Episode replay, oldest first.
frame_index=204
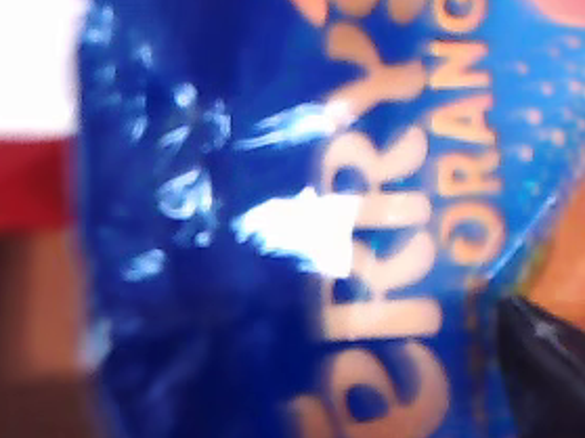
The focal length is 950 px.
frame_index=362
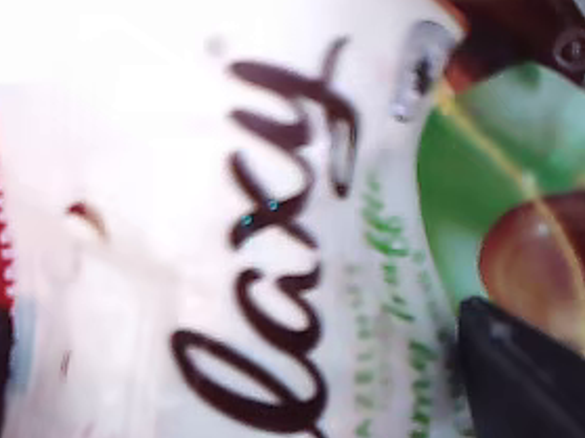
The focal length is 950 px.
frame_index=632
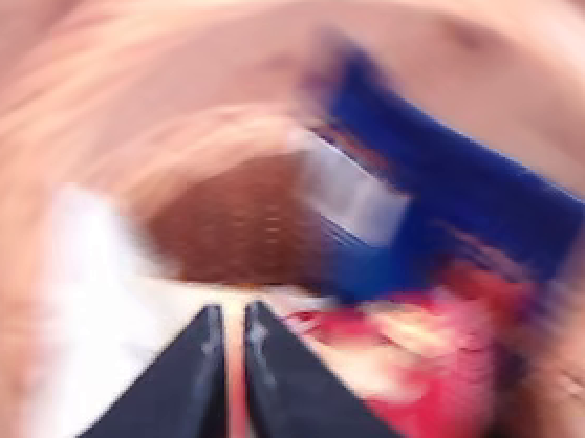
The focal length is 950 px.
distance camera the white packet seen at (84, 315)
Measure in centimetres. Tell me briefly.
Maybe 28.6 cm.
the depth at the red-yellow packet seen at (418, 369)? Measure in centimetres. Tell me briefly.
Around 30.1 cm.
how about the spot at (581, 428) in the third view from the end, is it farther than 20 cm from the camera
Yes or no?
No
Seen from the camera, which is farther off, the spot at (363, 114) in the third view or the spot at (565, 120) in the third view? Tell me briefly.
The spot at (565, 120) in the third view is further away.
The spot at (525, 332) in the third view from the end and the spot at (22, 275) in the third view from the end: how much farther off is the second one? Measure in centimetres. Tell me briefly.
Around 4.5 cm, I think.
